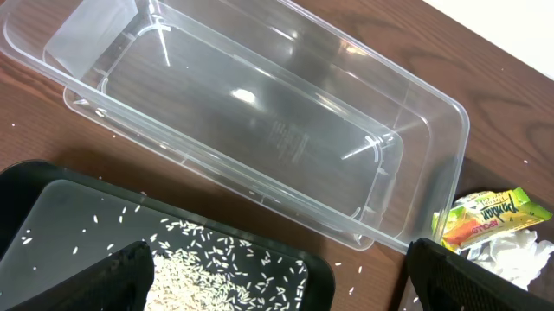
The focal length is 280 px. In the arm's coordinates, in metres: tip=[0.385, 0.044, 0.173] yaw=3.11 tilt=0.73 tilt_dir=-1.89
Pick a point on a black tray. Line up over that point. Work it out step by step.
Black tray: pixel (26, 178)
Going straight down, the gripper lands at: (230, 236)
Offset right in the picture ≈ -0.161 m
Offset up in the picture ≈ 0.044 m
Picture right, in the arm's axes = (cos(yaw), sin(yaw)) = (cos(3.11), sin(3.11)) = (-1.000, 0.032)
Picture up, in the arm's axes = (-sin(yaw), cos(yaw)) = (-0.032, -1.000)
Move = offset right × picture right + offset up × picture up = -0.161 × (-1.000, 0.032) + 0.044 × (-0.032, -1.000) = (0.160, -0.049) m
Goal = tip + move = (0.385, 0.044) + (0.160, -0.049) = (0.545, -0.005) m
Length of the move = √(0.160² + (-0.049)²) = 0.167 m
Lined up before moving (within 0.02 m)? 0.167 ≥ 0.02, so no
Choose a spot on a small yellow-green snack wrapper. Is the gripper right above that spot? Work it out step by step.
Small yellow-green snack wrapper: pixel (489, 214)
Going straight down, the gripper lands at: (230, 236)
Offset right in the picture ≈ 0.291 m
Offset up in the picture ≈ 0.023 m
Picture right, in the arm's axes = (cos(yaw), sin(yaw)) = (cos(3.11), sin(3.11)) = (-1.000, 0.032)
Picture up, in the arm's axes = (-sin(yaw), cos(yaw)) = (-0.032, -1.000)
Move = offset right × picture right + offset up × picture up = 0.291 × (-1.000, 0.032) + 0.023 × (-0.032, -1.000) = (-0.292, -0.014) m
Goal = tip + move = (0.385, 0.044) + (-0.292, -0.014) = (0.093, 0.030) m
Length of the move = √((-0.292)² + (-0.014)²) = 0.292 m
Lined up (within 0.02 m)? 0.292 ≥ 0.02, so no
